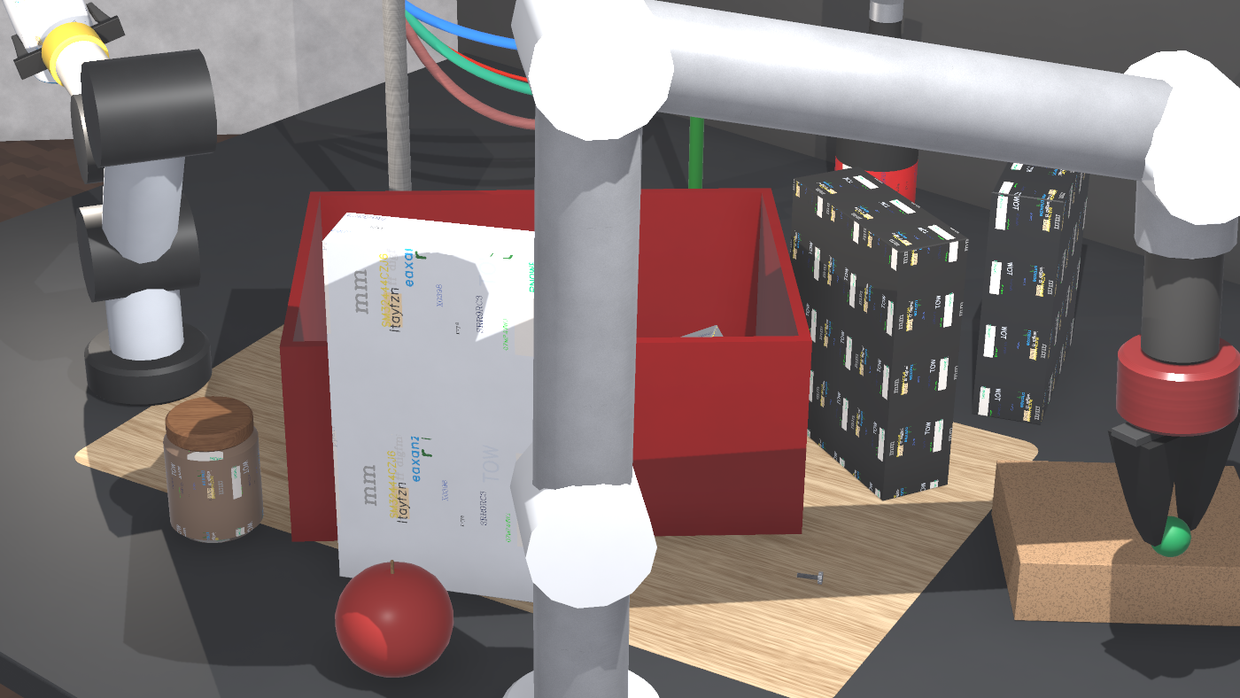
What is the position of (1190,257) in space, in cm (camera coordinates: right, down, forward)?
(35.8, -5.8, 143.2)

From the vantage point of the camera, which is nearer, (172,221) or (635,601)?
(635,601)

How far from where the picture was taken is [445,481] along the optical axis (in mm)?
1678

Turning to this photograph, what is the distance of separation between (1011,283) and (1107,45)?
42.2 cm

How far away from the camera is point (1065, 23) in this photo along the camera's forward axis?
2.253m

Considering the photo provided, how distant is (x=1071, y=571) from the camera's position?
1.673 m

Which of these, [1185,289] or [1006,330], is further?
[1006,330]

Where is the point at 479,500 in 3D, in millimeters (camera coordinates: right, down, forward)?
(-103, 111, 1678)

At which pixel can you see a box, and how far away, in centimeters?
(1028, 289), 191.6 centimeters

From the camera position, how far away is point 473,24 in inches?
109.71

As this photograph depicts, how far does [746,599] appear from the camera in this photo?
67.55 inches

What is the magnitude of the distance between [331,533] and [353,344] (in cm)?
20.4

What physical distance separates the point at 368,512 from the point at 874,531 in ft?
1.322

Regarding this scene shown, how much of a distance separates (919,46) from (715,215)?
0.636 meters

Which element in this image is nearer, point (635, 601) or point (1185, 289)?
point (1185, 289)

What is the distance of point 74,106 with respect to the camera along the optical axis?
208.9cm

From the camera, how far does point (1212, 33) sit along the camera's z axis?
7.068 ft

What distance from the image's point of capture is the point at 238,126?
4804 mm
